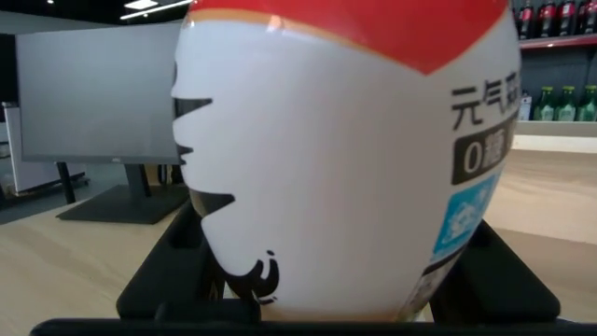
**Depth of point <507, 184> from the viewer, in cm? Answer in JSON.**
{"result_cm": 47.3}

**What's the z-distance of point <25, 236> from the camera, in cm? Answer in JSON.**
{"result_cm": 54.6}

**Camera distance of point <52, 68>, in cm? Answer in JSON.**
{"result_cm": 60.6}

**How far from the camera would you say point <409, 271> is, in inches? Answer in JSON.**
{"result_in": 2.6}

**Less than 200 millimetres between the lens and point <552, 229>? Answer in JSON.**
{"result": false}

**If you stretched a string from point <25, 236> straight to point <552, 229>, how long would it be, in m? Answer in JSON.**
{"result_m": 0.874}

